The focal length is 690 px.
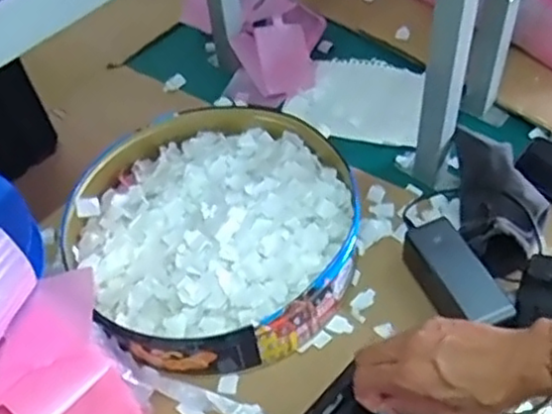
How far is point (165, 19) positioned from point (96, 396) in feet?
1.820

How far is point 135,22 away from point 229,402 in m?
0.556

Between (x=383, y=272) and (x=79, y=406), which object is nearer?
(x=79, y=406)

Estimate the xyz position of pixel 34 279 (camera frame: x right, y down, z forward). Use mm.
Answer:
(-199, 60, 570)

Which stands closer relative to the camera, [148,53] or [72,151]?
[72,151]

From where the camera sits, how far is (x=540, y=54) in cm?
89.1

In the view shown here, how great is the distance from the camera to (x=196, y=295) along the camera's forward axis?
26.36 inches

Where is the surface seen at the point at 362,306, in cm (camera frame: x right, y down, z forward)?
(8.9, 10.3, 71.1)

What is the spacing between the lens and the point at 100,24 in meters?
0.944

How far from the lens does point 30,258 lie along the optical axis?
58.0 cm

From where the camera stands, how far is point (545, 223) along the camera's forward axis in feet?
2.478

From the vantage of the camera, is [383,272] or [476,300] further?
[383,272]

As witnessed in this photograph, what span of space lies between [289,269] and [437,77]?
259 millimetres

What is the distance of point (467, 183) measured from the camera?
2.466 feet

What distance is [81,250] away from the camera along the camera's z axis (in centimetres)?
73.5

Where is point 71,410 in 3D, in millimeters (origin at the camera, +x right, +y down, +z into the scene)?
(-165, 164, 558)

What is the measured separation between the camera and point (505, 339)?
1.598ft

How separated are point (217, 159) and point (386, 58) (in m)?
0.307

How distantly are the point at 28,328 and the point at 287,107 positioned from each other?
46.9 centimetres

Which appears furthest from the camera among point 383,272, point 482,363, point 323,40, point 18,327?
point 323,40

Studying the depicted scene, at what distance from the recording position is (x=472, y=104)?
34.43 inches

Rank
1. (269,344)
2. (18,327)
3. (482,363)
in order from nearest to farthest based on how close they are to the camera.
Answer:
(482,363) < (18,327) < (269,344)

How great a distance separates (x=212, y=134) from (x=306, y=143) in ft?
0.371
